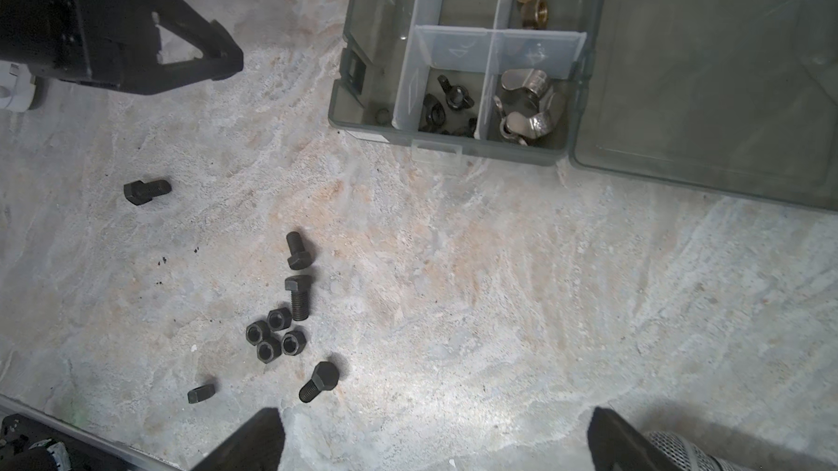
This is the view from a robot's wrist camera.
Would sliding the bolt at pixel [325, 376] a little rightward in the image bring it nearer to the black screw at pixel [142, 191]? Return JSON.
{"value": "no"}

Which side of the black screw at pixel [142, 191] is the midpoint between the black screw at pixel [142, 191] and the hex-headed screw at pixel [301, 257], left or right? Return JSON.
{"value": "right"}

